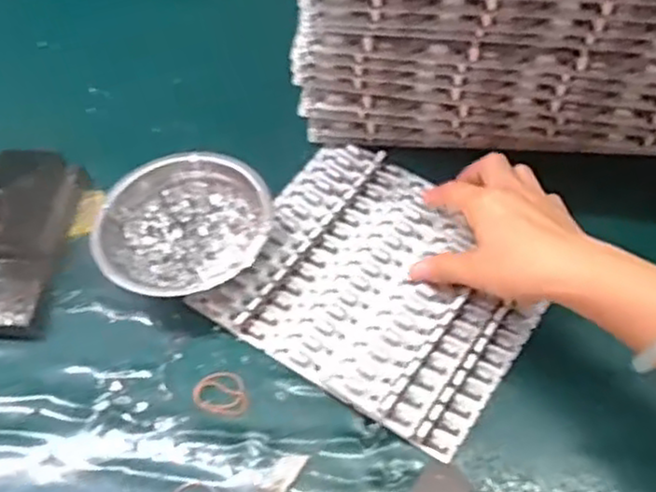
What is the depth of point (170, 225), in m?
0.510
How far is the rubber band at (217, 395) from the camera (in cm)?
48.3
